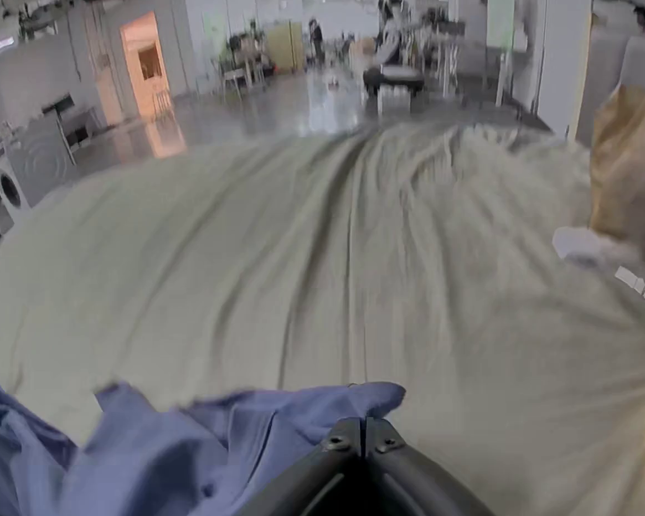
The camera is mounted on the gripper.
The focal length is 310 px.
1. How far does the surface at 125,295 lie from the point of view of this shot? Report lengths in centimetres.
38.6 cm
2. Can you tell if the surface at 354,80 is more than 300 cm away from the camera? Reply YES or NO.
YES
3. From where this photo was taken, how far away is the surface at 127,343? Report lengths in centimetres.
31.9 cm
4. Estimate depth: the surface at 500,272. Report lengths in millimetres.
319 mm
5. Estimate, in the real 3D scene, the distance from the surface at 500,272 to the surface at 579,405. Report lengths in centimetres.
17.4 cm
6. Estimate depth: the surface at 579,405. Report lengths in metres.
0.185 m
